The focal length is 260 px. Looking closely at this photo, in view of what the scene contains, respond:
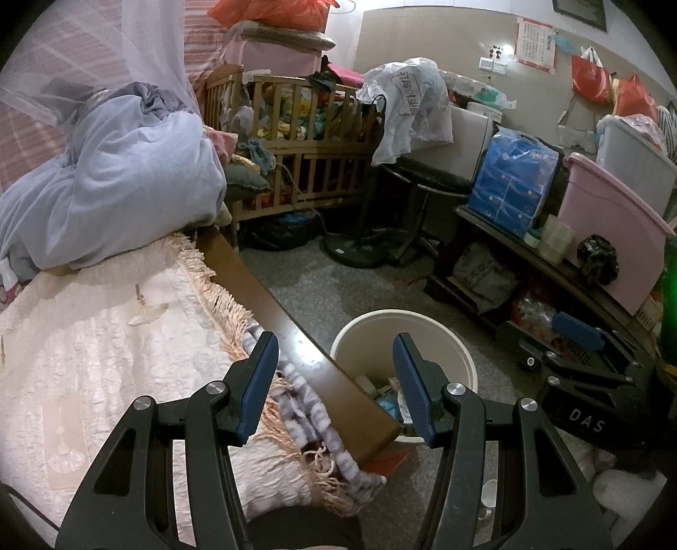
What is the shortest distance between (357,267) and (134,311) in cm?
104.4

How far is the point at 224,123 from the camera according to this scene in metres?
0.817

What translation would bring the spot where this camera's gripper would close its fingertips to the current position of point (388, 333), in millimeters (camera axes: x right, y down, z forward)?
(107, 80, 385)

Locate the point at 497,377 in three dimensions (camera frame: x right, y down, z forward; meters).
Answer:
(0.620, 0.387, 0.808)

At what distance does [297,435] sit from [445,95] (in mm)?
1182

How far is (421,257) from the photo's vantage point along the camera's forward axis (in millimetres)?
1429

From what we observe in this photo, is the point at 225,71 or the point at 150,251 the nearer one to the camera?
the point at 150,251

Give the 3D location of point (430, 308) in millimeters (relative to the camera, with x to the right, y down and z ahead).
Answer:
(412, 139, 1084)

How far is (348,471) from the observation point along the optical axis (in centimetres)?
19.3

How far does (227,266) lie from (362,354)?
12.55 inches

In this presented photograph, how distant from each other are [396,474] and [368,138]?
1418mm

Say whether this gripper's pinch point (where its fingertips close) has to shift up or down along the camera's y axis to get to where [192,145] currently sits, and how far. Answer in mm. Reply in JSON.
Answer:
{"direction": "up", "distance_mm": 263}

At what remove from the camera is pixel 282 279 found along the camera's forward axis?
43.57 inches

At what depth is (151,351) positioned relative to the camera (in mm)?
251

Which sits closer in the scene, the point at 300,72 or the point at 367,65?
the point at 300,72

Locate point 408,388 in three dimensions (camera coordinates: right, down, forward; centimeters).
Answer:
(2.7, 4.2, 9.0)

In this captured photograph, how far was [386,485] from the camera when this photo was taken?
507 mm

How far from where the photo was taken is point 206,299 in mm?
320

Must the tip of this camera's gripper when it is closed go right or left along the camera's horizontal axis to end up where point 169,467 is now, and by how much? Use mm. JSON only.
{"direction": "left", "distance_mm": 52}

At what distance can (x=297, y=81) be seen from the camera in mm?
824

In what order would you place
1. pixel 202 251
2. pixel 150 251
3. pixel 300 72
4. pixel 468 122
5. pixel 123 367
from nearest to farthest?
pixel 123 367 → pixel 150 251 → pixel 202 251 → pixel 468 122 → pixel 300 72

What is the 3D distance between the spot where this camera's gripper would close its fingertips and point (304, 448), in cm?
14.7

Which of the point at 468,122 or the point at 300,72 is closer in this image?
the point at 468,122

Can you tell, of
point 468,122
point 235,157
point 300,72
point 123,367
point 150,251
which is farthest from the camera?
point 300,72

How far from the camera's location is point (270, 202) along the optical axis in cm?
111.8

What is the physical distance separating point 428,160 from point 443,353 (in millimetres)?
968

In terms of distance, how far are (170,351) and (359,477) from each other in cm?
25.0
